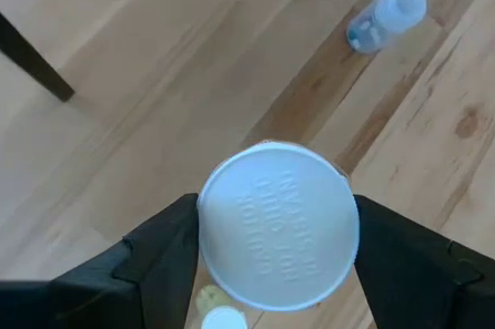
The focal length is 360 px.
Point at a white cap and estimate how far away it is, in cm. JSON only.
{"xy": [279, 214], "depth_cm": 10.0}
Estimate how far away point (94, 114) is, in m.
0.27
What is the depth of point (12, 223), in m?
0.25
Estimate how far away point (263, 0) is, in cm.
30.5
